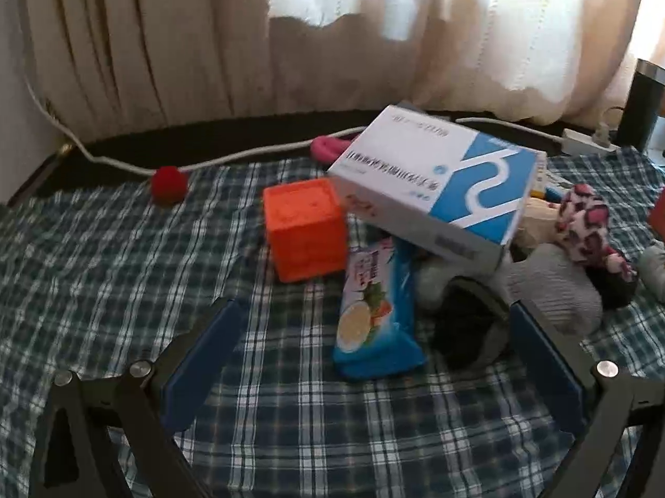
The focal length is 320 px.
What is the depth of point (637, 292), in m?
0.22
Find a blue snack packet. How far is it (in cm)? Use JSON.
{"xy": [373, 325], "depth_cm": 16.3}
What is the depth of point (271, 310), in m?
0.20
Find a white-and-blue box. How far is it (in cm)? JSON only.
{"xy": [435, 185], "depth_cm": 17.1}
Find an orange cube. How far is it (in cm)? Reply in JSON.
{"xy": [305, 229], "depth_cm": 19.6}
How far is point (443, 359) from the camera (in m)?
0.18
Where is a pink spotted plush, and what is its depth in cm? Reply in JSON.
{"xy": [586, 219], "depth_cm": 17.4}
